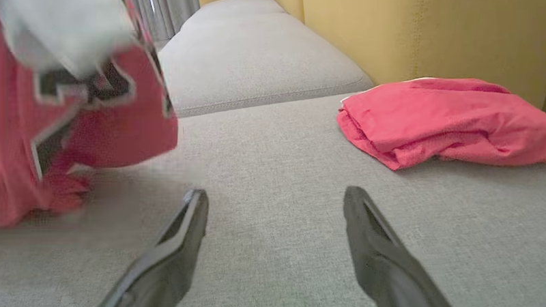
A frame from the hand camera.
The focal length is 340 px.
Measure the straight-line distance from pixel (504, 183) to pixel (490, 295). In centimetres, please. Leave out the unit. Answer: 11.3
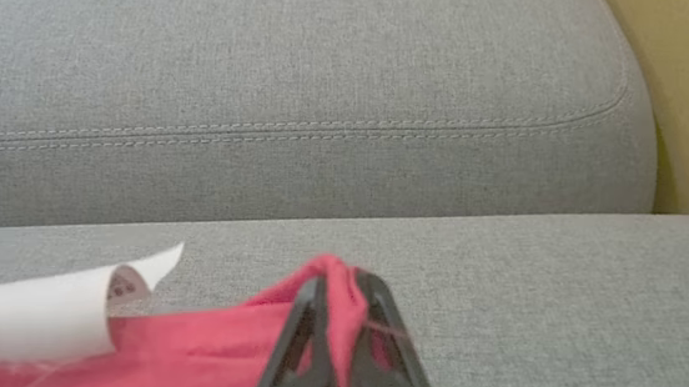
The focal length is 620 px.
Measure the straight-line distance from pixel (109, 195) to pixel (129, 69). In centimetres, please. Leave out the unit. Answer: 7.8
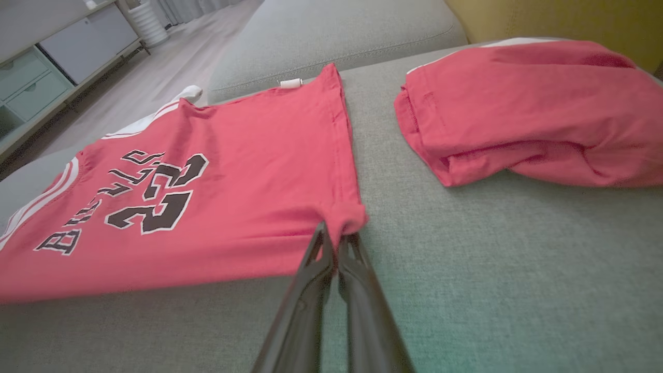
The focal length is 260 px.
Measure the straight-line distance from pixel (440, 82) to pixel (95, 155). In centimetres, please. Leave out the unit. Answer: 41.2
